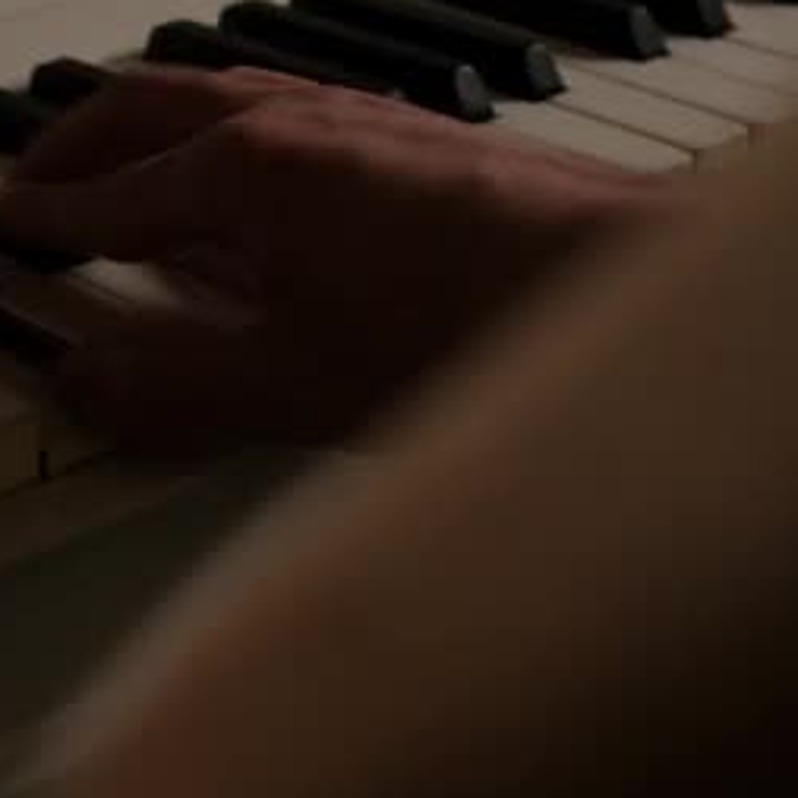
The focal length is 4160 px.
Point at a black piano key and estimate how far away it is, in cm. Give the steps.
Pixel: (367, 58)
Edges: (228, 7), (493, 105)
Size in the image = √((493 − 228)² + (105 − 7)²) = 283 px
Actual size ≈ 7.2 cm
Depth = focal length × actual size ÷ size in the image = 4160 × 7.2 ÷ 283 = 105.8 cm
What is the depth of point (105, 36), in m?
1.075
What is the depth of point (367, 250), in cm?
89.1
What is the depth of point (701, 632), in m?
0.556
